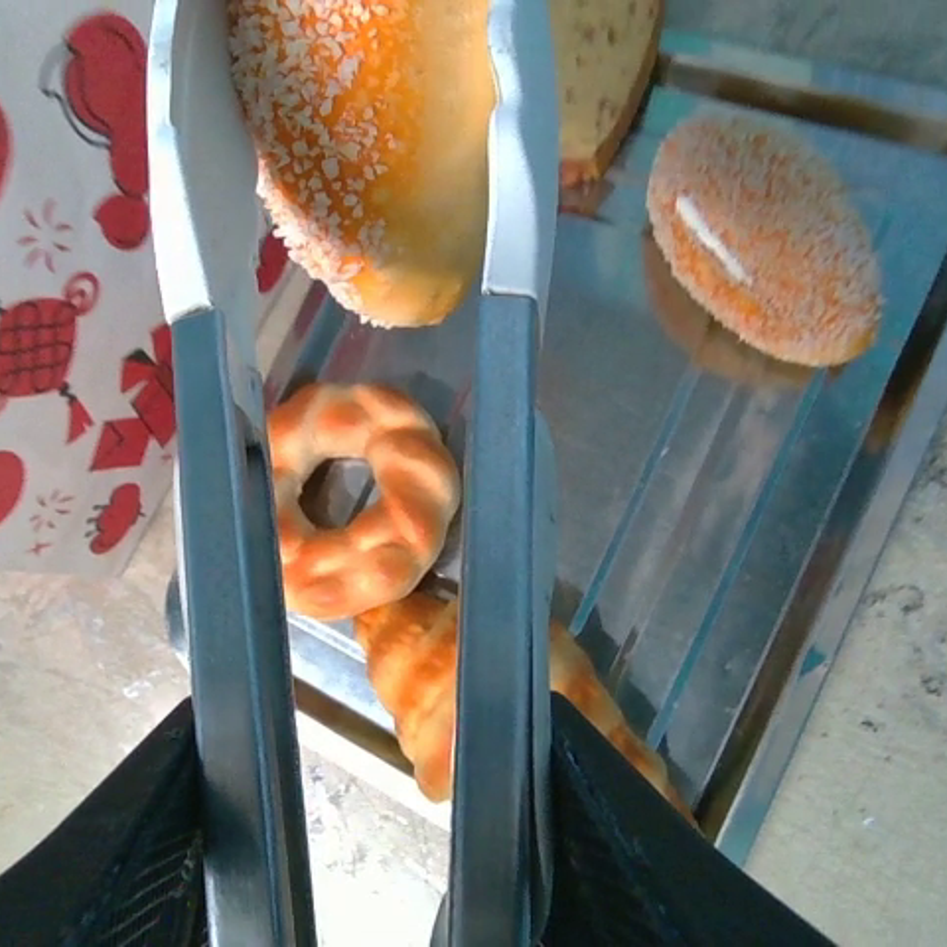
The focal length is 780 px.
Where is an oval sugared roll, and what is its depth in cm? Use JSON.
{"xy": [762, 237], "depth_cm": 27.4}
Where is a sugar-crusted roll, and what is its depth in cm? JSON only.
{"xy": [371, 141], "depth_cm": 12.1}
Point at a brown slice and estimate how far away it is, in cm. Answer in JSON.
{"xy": [608, 79], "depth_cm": 32.1}
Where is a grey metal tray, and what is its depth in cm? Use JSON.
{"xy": [657, 513], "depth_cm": 31.6}
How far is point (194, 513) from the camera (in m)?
0.09
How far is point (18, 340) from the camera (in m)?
0.26
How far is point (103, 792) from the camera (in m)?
0.07
